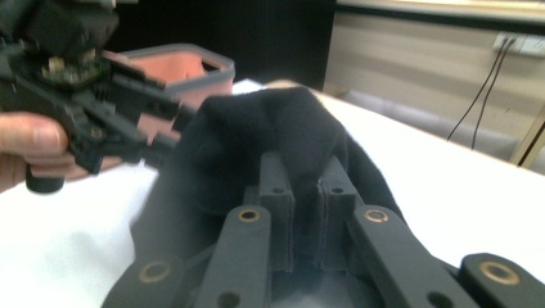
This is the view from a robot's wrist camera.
Of the surface at <223, 166> and the surface at <257, 232>, the one with the larger depth is the surface at <223, 166>.
Of the surface at <408, 90> and the surface at <531, 42>, the one with the larger depth is the surface at <408, 90>.
Of the surface at <408, 102> and the surface at <483, 53>, the one with the larger depth is the surface at <408, 102>.
